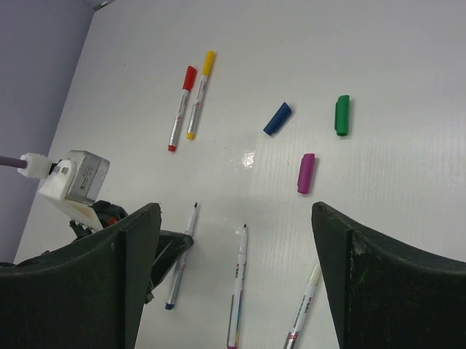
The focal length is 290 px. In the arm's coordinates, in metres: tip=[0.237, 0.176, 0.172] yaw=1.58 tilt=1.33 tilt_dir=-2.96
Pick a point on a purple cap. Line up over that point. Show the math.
Purple cap: at (306, 167)
Spot straight below the gripper: (330, 245)
Offset right in the image ≈ -0.010 m
Offset up in the image ≈ 0.080 m
Image right, in the arm's axes = (cos(yaw), sin(yaw)) = (cos(1.58), sin(1.58)) = (-0.009, 1.000)
Image up, in the arm's axes = (-sin(yaw), cos(yaw)) = (-1.000, -0.009)
Move = offset right × image right + offset up × image up = -0.010 × (-0.009, 1.000) + 0.080 × (-1.000, -0.009) = (-0.080, -0.011) m
Target = tip + move = (0.237, 0.176) + (-0.080, -0.011) = (0.157, 0.165) m
Length of the move = √((-0.080)² + (-0.011)²) = 0.081 m
Already lined up (within 0.02 m)? 0.081 ≥ 0.02, so no
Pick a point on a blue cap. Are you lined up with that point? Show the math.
Blue cap: at (284, 113)
Spot straight below the gripper: (330, 245)
Offset right in the image ≈ -0.030 m
Offset up in the image ≈ 0.152 m
Image right, in the arm's axes = (cos(yaw), sin(yaw)) = (cos(1.58), sin(1.58)) = (-0.009, 1.000)
Image up, in the arm's axes = (-sin(yaw), cos(yaw)) = (-1.000, -0.009)
Move = offset right × image right + offset up × image up = -0.030 × (-0.009, 1.000) + 0.152 × (-1.000, -0.009) = (-0.152, -0.031) m
Target = tip + move = (0.237, 0.176) + (-0.152, -0.031) = (0.085, 0.145) m
Length of the move = √((-0.152)² + (-0.031)²) = 0.155 m
Lined up (within 0.02 m)? 0.155 ≥ 0.02, so no
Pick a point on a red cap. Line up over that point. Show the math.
Red cap: at (191, 70)
Spot straight below the gripper: (330, 245)
Offset right in the image ≈ -0.176 m
Offset up in the image ≈ 0.286 m
Image right, in the arm's axes = (cos(yaw), sin(yaw)) = (cos(1.58), sin(1.58)) = (-0.009, 1.000)
Image up, in the arm's axes = (-sin(yaw), cos(yaw)) = (-1.000, -0.009)
Move = offset right × image right + offset up × image up = -0.176 × (-0.009, 1.000) + 0.286 × (-1.000, -0.009) = (-0.284, -0.179) m
Target = tip + move = (0.237, 0.176) + (-0.284, -0.179) = (-0.047, -0.003) m
Length of the move = √((-0.284)² + (-0.179)²) = 0.336 m
Already lined up (within 0.02 m)? 0.336 ≥ 0.02, so no
